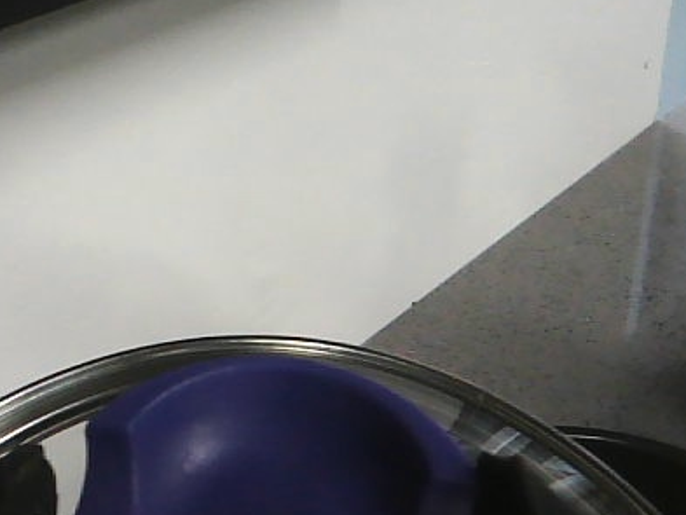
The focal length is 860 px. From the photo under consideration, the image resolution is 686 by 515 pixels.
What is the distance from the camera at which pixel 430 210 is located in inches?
23.62

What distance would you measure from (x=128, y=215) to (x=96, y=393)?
21.0 cm

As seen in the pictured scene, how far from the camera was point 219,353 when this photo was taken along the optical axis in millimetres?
210

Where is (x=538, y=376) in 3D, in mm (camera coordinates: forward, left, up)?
(559, -123, -75)

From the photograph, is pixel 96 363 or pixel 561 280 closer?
pixel 96 363

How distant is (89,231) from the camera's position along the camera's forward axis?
383 mm

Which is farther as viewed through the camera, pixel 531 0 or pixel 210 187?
pixel 531 0

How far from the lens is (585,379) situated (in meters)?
0.56

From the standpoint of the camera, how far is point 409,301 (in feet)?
2.05

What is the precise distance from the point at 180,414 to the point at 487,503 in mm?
49

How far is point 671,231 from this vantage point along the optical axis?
2.229ft

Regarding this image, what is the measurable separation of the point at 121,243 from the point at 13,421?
22.1 cm

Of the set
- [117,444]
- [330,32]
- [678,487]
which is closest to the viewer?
[117,444]

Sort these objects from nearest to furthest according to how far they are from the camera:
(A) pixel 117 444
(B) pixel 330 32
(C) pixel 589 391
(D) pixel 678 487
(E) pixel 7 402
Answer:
(A) pixel 117 444 → (E) pixel 7 402 → (D) pixel 678 487 → (B) pixel 330 32 → (C) pixel 589 391

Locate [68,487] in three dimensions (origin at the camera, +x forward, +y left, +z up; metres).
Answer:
(0.188, 0.061, -0.052)

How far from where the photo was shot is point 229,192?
0.44 meters

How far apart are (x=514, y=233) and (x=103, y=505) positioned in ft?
1.97

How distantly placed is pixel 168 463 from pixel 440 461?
40mm

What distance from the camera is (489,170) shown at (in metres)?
0.64

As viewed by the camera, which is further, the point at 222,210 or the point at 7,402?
the point at 222,210

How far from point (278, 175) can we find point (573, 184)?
356 mm

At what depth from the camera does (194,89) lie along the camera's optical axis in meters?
0.40

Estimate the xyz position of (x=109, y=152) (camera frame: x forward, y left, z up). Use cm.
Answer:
(37.6, 10.4, 4.7)
